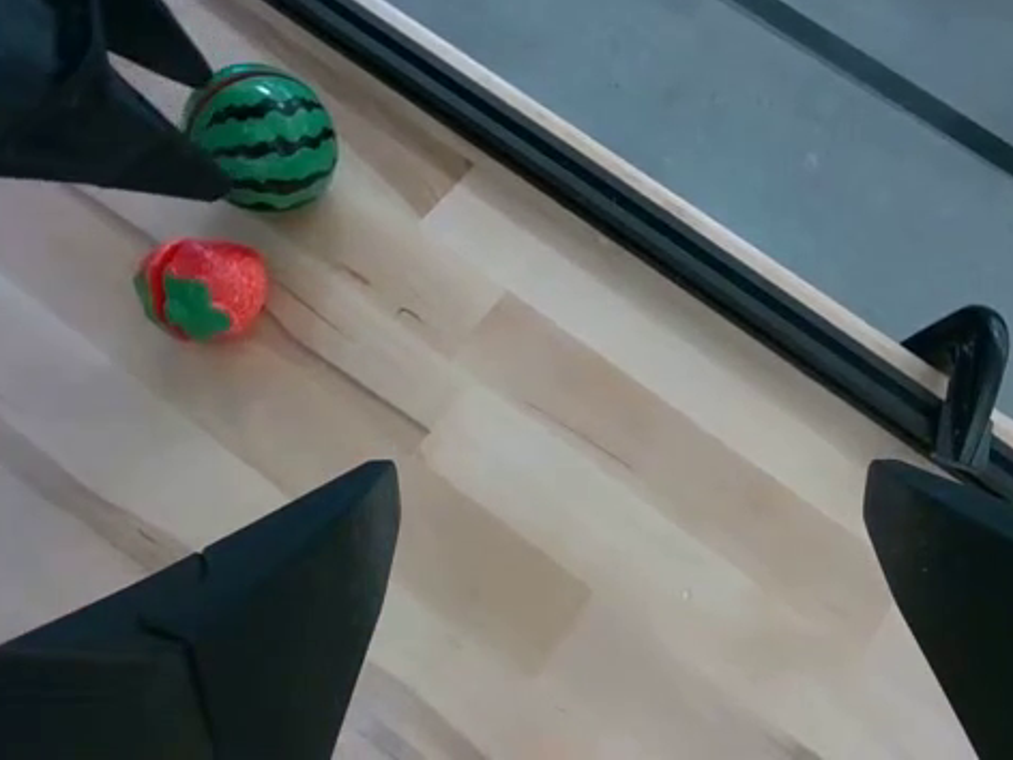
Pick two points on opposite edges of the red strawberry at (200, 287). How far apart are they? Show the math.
Actual size ≈ 4.0 cm
Edges: (200, 241), (200, 340)
Size in the image = 340 - 241 = 99 px
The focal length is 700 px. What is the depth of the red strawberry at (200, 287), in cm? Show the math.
Depth = focal length · actual size / size in the image = 700 · 4.0 / 99 = 28.3 cm
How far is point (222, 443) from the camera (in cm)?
29.5
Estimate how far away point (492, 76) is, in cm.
37.2
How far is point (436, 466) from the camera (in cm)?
30.3
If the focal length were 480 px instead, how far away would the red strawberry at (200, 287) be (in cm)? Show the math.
Depth = focal length · actual size / size in the image = 480 · 4.0 / 99 = 19.4 cm
